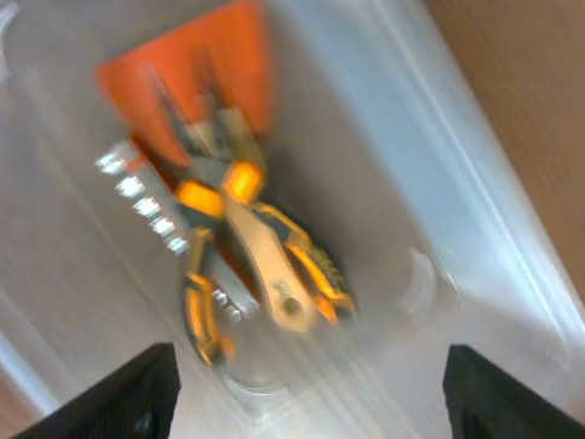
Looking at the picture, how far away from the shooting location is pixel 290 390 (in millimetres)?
265

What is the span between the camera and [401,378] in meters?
0.269

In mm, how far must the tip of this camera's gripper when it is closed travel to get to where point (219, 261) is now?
145

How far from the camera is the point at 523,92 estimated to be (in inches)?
10.05

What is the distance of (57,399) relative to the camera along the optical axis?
10.08 inches

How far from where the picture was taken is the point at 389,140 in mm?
252

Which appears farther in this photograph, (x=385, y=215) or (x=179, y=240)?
(x=385, y=215)

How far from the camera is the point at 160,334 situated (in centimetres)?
25.6

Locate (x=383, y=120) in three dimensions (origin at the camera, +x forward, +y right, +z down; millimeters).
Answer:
(250, 58, -63)

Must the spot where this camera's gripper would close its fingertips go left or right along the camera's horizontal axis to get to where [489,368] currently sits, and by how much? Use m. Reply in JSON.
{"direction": "right", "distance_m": 0.035}

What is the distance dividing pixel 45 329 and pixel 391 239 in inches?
8.94

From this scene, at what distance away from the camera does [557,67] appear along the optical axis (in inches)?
10.05

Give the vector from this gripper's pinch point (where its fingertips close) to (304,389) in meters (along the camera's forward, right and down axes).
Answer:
(0.170, 0.005, 0.080)

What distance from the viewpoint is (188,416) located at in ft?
0.861

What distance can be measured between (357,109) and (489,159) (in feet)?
0.310

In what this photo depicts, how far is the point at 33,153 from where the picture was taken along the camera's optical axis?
24.1 cm

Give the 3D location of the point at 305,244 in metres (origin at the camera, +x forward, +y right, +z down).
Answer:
(0.230, 0.008, 0.015)

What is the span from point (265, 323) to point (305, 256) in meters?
0.060

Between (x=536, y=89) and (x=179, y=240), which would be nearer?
(x=179, y=240)

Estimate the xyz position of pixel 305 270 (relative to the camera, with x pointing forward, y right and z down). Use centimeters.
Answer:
(23.5, 0.8, 3.0)

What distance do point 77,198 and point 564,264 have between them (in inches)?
12.83

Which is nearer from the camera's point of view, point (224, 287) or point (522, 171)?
point (224, 287)

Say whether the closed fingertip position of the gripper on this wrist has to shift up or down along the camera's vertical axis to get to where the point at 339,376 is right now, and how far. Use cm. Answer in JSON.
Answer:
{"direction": "down", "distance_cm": 7.1}

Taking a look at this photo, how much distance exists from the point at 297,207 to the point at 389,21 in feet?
0.428

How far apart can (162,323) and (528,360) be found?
9.96 inches
